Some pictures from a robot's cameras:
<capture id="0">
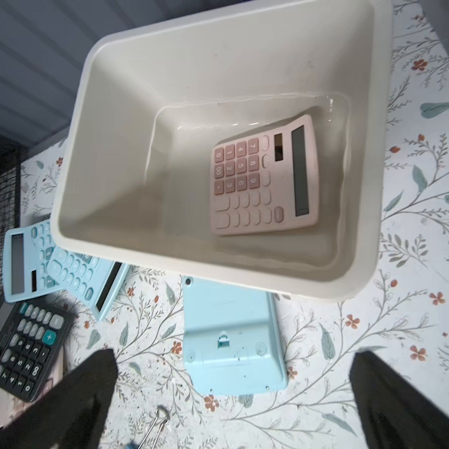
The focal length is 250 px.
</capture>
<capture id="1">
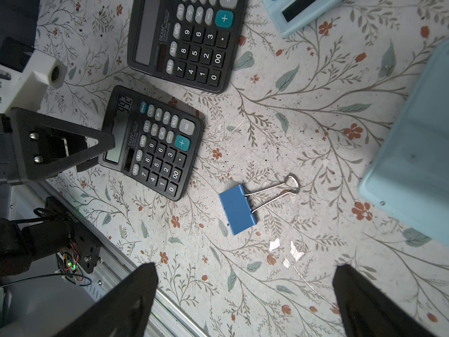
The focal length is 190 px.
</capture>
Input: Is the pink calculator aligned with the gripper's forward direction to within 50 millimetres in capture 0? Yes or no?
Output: yes
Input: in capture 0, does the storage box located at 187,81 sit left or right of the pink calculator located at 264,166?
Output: left
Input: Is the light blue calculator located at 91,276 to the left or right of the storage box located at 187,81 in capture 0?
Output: left
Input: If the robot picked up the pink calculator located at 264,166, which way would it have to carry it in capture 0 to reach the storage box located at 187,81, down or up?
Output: up
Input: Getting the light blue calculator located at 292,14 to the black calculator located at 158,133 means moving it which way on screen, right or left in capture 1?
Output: left
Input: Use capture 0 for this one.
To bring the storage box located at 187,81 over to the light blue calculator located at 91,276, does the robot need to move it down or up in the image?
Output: down
